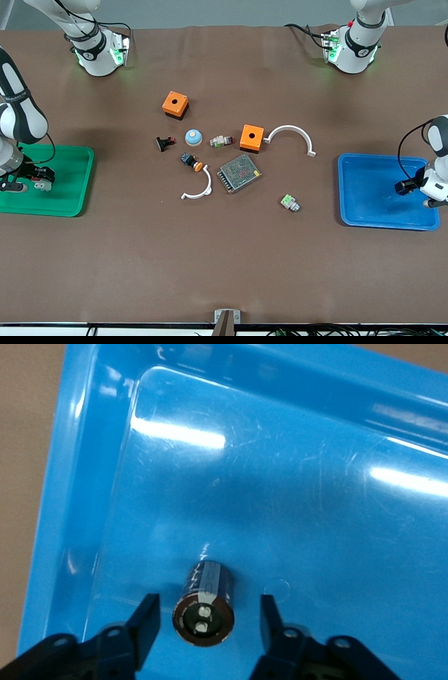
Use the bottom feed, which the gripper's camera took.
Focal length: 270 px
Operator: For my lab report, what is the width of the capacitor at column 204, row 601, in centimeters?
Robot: 3 cm
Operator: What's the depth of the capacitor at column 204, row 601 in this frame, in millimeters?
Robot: 133 mm
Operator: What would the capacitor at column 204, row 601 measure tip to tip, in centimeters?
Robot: 5 cm
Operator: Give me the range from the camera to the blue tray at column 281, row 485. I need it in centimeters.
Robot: 16 cm
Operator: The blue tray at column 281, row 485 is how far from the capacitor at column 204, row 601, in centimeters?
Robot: 8 cm
